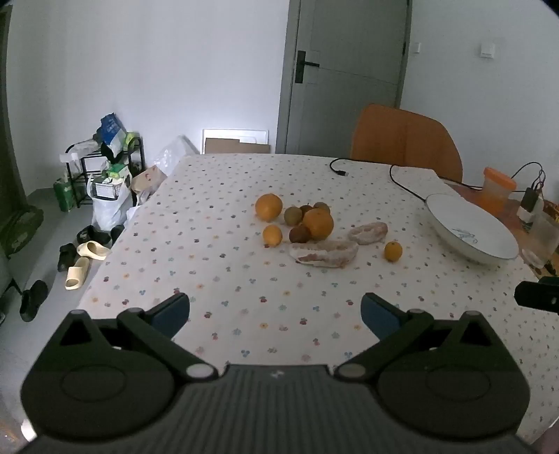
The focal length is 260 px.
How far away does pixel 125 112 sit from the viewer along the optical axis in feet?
4.92

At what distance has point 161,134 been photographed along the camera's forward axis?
5.376 ft

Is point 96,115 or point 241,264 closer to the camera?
point 241,264

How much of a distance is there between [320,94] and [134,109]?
131.6 cm

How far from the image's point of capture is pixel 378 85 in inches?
60.35

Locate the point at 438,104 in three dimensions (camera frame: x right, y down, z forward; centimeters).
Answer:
(94.8, -76.8, 118.7)

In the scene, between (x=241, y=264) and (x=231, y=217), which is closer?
(x=241, y=264)

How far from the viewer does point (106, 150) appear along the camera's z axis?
147.6cm

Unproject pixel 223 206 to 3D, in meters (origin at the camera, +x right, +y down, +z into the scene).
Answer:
(-0.084, -0.042, 0.393)

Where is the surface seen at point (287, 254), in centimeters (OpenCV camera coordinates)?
(1.1, 2.4, 31.2)

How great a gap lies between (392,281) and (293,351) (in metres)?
0.15

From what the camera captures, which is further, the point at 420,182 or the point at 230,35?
the point at 230,35

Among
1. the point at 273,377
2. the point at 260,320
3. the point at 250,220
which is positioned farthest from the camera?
the point at 250,220

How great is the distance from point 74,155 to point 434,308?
6.814 ft

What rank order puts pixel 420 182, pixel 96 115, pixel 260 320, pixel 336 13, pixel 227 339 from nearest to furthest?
pixel 227 339, pixel 260 320, pixel 420 182, pixel 336 13, pixel 96 115

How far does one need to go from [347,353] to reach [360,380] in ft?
0.55

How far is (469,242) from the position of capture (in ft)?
1.20

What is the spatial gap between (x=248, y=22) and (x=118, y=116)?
1127mm

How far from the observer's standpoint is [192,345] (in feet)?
0.65

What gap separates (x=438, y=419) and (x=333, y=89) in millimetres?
1858

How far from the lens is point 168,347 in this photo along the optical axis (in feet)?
0.22

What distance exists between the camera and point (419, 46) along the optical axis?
1.21 m

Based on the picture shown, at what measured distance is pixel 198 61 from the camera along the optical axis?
1382 millimetres
